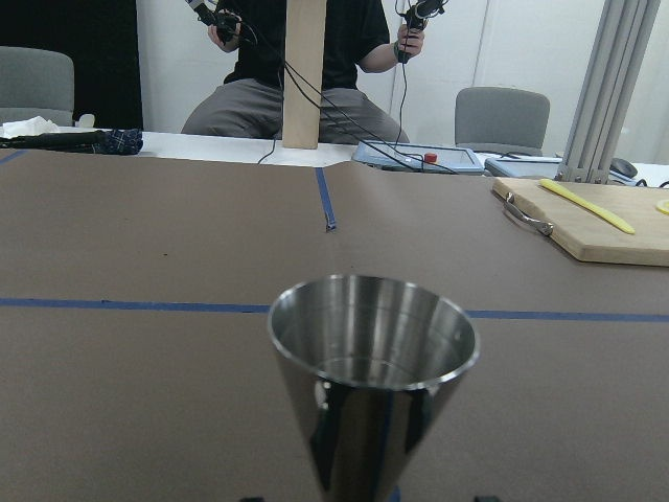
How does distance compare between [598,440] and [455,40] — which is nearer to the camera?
[598,440]

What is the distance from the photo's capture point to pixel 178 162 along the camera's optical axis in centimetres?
67.4

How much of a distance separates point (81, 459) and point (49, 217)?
1.050 feet

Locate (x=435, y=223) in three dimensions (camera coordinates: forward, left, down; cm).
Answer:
(52.9, -10.9, -3.3)

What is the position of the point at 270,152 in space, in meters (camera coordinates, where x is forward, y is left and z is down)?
(1.227, 0.164, -0.257)

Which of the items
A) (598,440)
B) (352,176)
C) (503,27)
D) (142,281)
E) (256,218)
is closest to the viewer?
(598,440)

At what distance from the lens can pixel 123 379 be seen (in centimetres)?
26.3

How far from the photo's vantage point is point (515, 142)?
2254 mm

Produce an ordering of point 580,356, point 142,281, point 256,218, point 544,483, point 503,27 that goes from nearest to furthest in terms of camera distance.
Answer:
point 544,483 < point 580,356 < point 142,281 < point 256,218 < point 503,27

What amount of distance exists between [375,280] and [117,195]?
18.71 inches

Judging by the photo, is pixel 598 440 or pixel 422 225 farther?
pixel 422 225

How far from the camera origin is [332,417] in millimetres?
107

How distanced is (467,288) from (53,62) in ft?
7.62

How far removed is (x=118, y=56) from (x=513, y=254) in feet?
7.36

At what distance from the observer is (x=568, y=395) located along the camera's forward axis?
0.28 meters

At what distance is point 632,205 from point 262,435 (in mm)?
554

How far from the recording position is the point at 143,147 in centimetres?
117.0

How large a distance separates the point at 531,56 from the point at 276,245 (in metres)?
2.56

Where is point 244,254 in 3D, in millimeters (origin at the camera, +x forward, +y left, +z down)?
(419, 79, 1)

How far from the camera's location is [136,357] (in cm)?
28.0

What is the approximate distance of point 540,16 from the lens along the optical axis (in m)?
2.46

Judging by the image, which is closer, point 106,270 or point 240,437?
point 240,437

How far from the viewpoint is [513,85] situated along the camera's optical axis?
258.5 cm
